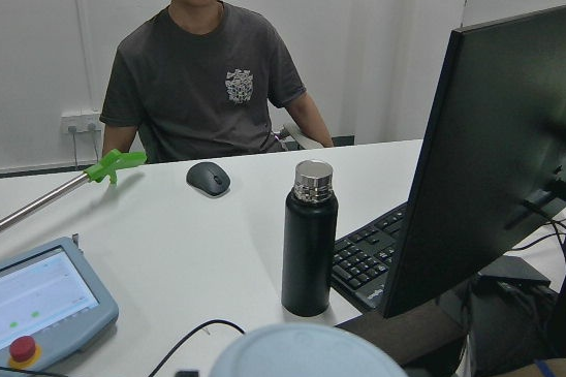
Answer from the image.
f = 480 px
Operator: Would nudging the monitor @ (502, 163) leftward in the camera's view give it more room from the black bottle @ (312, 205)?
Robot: no
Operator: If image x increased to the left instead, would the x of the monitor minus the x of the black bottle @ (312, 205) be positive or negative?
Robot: negative
